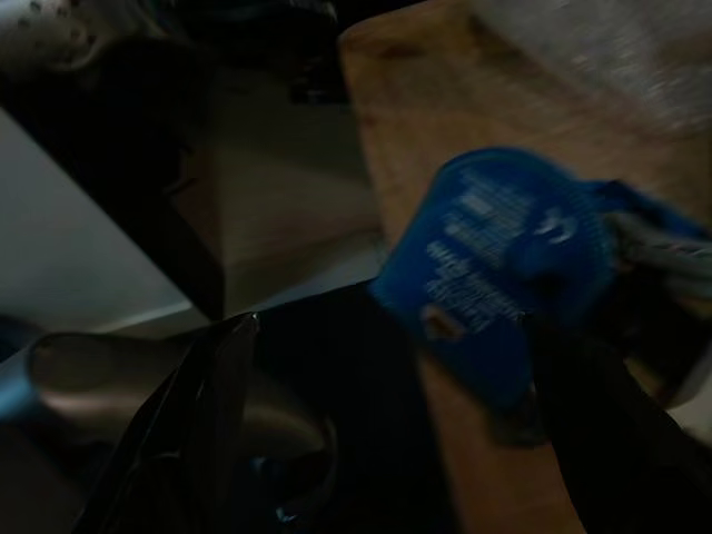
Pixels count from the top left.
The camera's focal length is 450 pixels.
From the camera's viewpoint, the closer of the surface at (690, 272) and the surface at (36, 21) is the surface at (690, 272).
distance from the surface at (76, 26) to the surface at (504, 169) is roughly 24.6 centimetres
Checking the surface at (656, 157) against the surface at (282, 457), the one with less depth is the surface at (656, 157).
The vector from the surface at (362, 250) to the surface at (36, 21) has a length of 85.4 centimetres.
